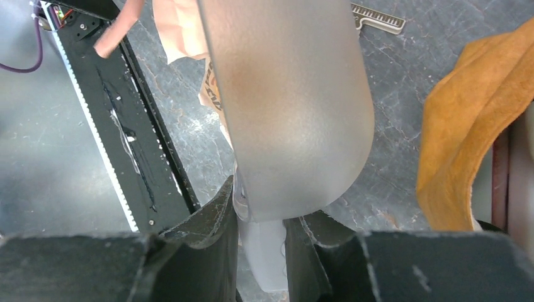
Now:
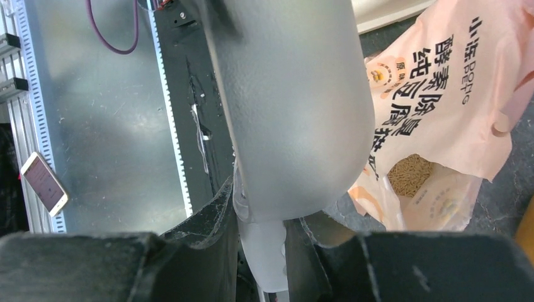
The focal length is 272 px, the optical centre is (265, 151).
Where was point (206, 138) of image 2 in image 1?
[131, 139]
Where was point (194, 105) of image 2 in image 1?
[112, 110]
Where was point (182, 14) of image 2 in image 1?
[82, 26]
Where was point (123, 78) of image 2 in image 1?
[40, 103]
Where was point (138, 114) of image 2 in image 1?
[62, 134]
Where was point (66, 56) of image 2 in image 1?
out of view
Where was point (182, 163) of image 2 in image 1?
[113, 170]
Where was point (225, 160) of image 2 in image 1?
[153, 155]
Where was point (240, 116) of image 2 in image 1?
moved
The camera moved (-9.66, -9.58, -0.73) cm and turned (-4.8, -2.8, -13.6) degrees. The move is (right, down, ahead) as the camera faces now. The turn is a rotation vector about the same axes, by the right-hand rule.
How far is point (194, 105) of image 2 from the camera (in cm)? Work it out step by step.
Same point in image 1: (112, 110)
Lens distortion: small
Corrected for the turn = (112, 110) rotated by (4.8, 2.8, 13.6) degrees = (142, 54)
Parallax in x = 142 - 194 = -52 px
Pixels from centre = 142 - 265 = -123 px
Depth = (focal length · move right - pixels from centre · move ahead) / parallax = (272 · (-9.66) - (-123) · (-0.73)) / (-52) = (-2627.52 - 89.79) / (-52) = -2717.31 / (-52) = 52.3 cm
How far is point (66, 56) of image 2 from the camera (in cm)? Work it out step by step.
Same point in image 1: out of view, so can't triangulate
Depth by eye ≈ 61.8 cm
